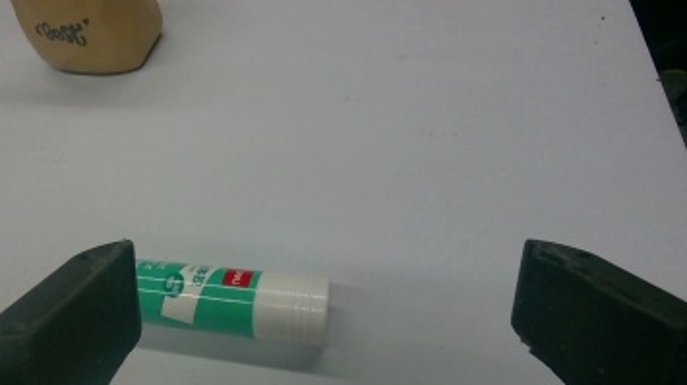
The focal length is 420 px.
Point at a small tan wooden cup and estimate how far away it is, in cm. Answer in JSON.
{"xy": [88, 33], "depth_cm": 24.6}
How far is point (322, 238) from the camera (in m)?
0.19
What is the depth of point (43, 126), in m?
0.25
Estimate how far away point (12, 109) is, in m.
0.27
